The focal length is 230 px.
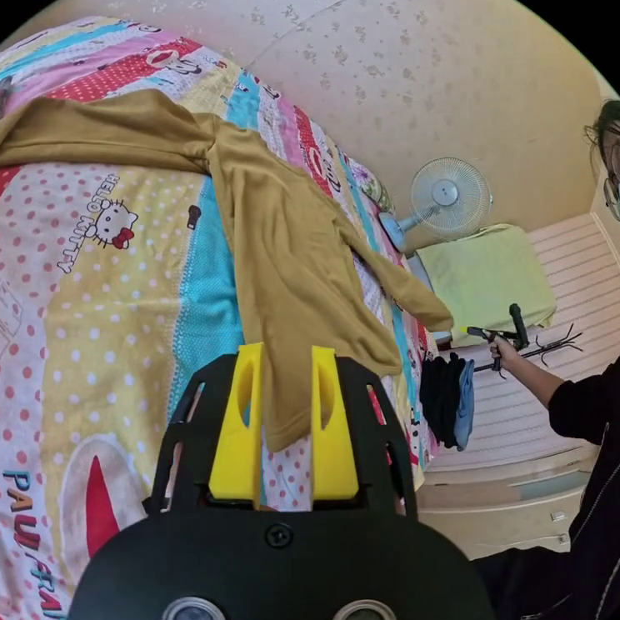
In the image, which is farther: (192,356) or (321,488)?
(192,356)

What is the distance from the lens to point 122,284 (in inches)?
5.43

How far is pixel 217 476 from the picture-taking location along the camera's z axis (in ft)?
0.177

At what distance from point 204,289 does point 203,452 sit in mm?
163

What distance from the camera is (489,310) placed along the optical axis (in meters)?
1.360

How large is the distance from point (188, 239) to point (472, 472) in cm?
240.7

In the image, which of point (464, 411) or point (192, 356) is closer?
point (192, 356)

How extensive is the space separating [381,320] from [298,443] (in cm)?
37.6

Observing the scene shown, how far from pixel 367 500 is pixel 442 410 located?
68.2cm

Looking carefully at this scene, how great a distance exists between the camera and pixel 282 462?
18.8 cm

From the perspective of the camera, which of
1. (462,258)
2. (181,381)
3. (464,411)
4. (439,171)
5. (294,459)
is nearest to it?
(181,381)

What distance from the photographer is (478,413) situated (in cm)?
155.5

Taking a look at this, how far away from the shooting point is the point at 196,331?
0.572ft

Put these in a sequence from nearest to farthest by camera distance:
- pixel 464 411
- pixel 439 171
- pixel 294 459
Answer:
pixel 294 459, pixel 464 411, pixel 439 171

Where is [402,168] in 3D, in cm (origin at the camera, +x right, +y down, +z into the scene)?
(48.7, -74.9, 108.5)

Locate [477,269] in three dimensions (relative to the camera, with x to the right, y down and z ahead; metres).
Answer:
(1.179, -0.328, 1.446)

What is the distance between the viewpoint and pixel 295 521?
41 millimetres

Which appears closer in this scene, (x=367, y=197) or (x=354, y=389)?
(x=354, y=389)

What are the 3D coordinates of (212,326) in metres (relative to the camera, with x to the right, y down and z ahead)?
(-0.083, 0.012, 0.189)

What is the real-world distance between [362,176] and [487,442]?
2126mm

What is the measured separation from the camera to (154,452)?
10.7 centimetres

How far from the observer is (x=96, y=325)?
0.112m

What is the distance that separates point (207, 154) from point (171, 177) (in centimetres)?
5.9
